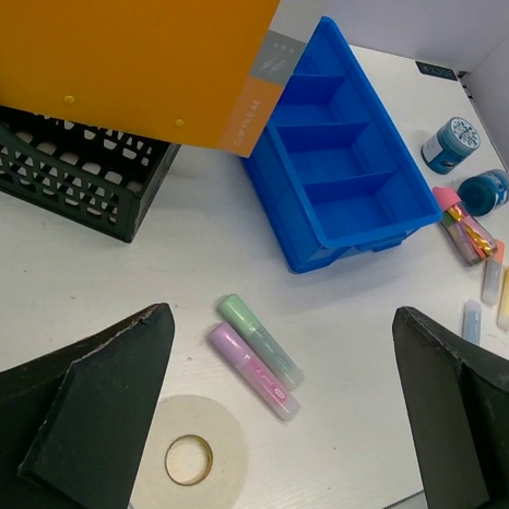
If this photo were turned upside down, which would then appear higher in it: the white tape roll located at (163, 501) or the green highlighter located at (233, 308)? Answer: The white tape roll
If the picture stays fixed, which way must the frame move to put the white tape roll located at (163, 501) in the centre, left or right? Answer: Left
